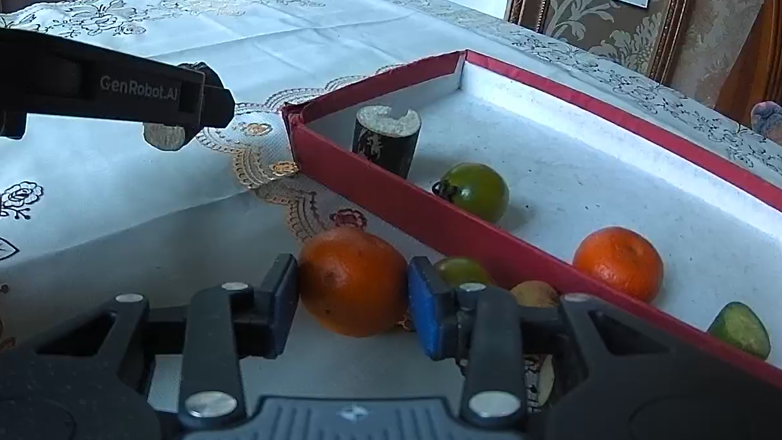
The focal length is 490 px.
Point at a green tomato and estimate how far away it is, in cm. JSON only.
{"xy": [462, 270], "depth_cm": 16.9}
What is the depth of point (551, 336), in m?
0.08
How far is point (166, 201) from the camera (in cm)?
22.4
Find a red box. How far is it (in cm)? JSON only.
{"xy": [419, 198], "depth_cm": 20.8}
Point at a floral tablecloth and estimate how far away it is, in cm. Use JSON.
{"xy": [121, 159], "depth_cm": 24.8}
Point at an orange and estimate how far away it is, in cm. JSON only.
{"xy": [351, 281], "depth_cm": 12.8}
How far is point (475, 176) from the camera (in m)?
0.22
